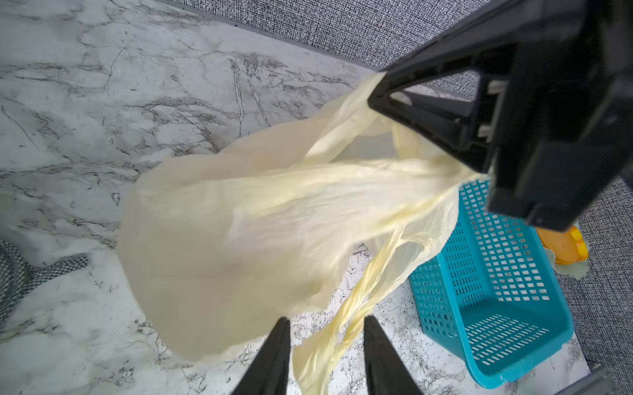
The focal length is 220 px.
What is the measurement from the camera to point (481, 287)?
0.448 meters

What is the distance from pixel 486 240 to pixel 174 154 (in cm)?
57.8

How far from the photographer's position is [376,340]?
7.8cm

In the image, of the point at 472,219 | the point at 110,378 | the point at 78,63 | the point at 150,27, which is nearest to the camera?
the point at 110,378

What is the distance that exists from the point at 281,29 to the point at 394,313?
1.861 ft

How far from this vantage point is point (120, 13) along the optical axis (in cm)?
34.1

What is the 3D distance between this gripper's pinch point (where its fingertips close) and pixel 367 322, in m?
0.020

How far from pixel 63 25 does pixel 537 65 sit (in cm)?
52.0

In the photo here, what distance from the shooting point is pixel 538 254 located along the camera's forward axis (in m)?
0.392

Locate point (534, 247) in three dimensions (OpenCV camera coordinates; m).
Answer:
(0.379, 0.078, 0.397)

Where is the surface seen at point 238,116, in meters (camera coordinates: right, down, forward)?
(-0.139, -0.131, 0.363)

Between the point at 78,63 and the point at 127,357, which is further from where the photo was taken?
the point at 78,63

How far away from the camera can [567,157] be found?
74mm

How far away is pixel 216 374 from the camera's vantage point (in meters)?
0.251

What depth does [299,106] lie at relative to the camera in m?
0.418

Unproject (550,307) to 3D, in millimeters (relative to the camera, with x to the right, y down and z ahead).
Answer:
(389, 172, 379)

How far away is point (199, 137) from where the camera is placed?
32.7 centimetres

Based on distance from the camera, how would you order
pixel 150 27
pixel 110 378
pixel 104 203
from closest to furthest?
pixel 110 378
pixel 104 203
pixel 150 27

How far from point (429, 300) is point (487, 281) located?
21.0 centimetres

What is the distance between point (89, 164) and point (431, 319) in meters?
0.499

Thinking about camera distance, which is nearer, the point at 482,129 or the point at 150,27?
the point at 482,129

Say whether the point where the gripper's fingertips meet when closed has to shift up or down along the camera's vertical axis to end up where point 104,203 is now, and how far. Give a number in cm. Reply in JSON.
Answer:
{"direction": "up", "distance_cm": 4.8}

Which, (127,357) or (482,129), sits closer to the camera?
(482,129)

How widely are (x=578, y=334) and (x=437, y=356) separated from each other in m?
0.513

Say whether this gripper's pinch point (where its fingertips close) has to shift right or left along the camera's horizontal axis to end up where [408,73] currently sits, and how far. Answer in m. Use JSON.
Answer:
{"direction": "right", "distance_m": 0.043}

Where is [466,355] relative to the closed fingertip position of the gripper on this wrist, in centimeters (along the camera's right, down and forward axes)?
(17.1, 12.3, 17.0)

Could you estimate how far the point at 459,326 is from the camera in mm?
274
